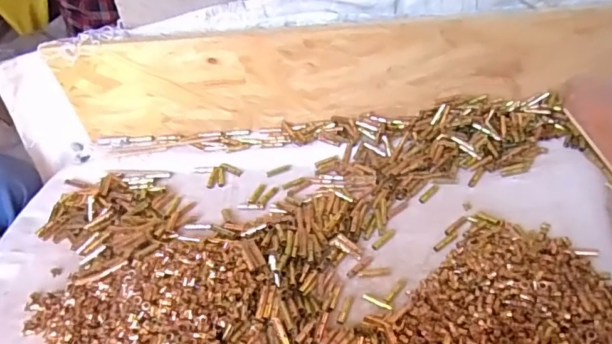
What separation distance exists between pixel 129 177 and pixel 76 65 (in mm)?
192

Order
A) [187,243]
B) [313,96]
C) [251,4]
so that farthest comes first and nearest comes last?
[313,96] → [251,4] → [187,243]

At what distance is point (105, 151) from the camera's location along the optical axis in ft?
2.814

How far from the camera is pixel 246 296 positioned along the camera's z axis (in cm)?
56.9

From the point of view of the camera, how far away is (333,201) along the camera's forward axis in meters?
0.696

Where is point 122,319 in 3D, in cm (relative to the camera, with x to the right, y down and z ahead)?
(-21.7, 17.5, 56.7)

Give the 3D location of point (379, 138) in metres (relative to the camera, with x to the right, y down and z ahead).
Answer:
(0.123, -0.055, 0.790)

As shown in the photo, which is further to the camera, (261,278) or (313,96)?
(313,96)

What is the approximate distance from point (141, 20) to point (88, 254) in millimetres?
362

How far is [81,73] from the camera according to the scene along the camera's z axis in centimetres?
77.0

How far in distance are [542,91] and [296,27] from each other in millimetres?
420

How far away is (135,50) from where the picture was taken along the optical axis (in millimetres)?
743

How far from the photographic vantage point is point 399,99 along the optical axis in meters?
0.802

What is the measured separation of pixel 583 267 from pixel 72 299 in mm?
637

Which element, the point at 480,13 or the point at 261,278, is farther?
the point at 480,13

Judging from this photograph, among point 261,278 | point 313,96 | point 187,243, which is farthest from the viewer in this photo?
point 313,96

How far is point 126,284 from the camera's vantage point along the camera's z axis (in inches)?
23.90

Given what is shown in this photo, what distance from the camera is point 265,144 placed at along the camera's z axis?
81.9 centimetres

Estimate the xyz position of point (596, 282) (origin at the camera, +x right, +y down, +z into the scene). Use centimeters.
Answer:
(33.7, 12.9, 53.7)

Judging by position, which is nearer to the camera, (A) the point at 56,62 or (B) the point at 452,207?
(B) the point at 452,207

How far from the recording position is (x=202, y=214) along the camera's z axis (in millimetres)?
732

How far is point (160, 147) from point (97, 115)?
0.385 feet

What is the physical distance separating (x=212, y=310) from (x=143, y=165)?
1.208 ft
